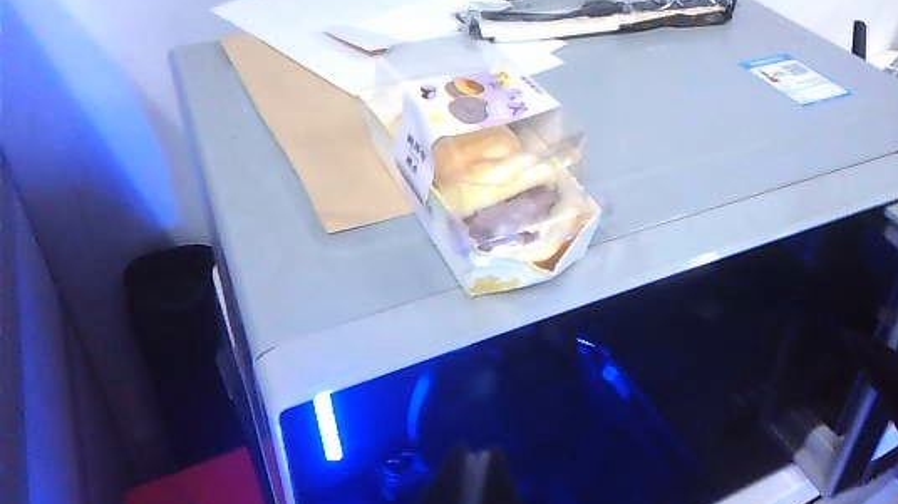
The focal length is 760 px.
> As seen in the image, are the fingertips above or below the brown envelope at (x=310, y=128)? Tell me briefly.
In the image, the fingertips are below the brown envelope at (x=310, y=128).
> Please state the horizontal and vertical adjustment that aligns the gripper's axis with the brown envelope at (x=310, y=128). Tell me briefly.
The gripper should go 12.9 centimetres left and 11.5 centimetres down.
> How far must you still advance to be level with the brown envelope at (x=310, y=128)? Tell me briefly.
Roughly 31.6 centimetres ahead of the tips.
